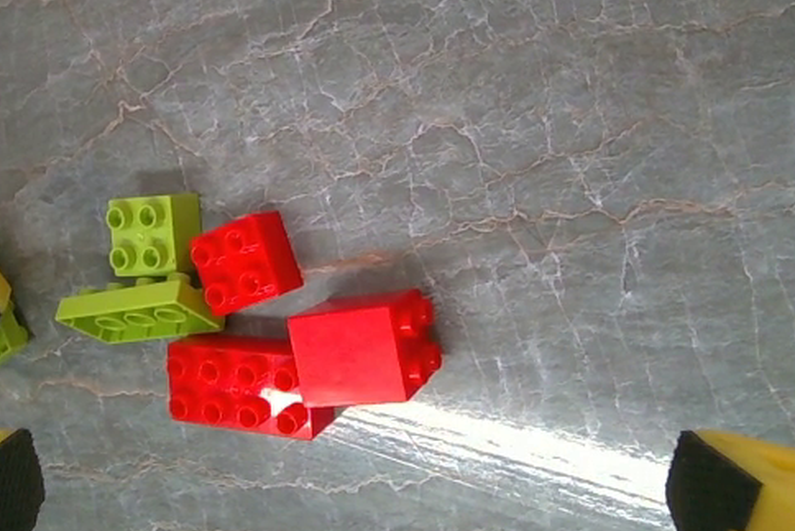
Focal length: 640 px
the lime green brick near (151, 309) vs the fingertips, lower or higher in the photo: Higher.
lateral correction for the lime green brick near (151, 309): Left.
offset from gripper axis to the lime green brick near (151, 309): Left by 8.0 centimeters and down by 7.3 centimeters.
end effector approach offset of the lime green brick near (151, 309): 14.6 centimeters.
